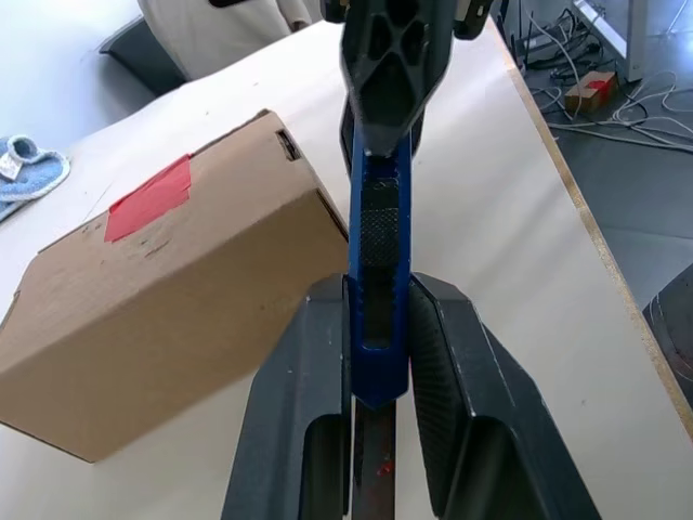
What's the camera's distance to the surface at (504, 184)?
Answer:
0.230 meters.
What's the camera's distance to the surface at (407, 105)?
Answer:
0.106 meters.
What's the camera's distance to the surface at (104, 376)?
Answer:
0.173 meters.
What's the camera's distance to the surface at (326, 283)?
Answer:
0.092 meters.
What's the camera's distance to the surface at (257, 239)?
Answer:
0.156 meters.
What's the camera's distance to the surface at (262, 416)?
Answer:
0.061 meters.
